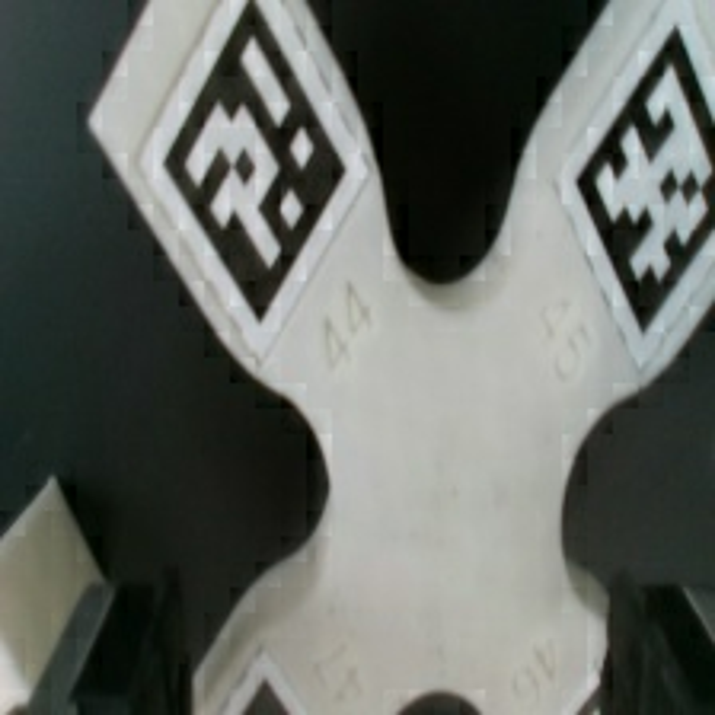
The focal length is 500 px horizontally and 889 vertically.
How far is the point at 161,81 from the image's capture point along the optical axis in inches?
2.88

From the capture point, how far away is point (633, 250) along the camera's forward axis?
0.267 ft

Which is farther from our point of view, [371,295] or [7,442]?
[7,442]

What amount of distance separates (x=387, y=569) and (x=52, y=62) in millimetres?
93

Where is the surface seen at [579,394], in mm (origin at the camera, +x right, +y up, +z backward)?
(36, -4, -84)

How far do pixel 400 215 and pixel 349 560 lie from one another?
0.051 meters

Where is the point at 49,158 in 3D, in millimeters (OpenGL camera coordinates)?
(-69, 24, -112)

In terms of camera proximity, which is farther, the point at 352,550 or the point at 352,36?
the point at 352,36

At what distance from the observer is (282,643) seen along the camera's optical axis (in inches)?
3.48

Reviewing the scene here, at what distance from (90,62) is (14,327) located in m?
0.040

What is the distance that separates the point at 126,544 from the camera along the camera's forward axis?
12.7 cm

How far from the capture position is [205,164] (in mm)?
75

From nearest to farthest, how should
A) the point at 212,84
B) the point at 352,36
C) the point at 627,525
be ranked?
the point at 212,84, the point at 352,36, the point at 627,525

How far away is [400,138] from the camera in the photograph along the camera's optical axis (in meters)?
0.116

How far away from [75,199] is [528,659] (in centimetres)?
10.9

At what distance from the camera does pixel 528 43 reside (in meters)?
0.114

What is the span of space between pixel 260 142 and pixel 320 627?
1.86 inches

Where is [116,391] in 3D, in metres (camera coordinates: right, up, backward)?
(-0.059, -0.005, -0.121)

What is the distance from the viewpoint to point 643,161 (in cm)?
7.9

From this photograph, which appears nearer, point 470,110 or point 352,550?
point 352,550

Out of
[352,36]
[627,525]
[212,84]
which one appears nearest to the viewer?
[212,84]

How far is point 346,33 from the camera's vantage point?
11.2cm

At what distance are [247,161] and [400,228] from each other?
5.1 centimetres
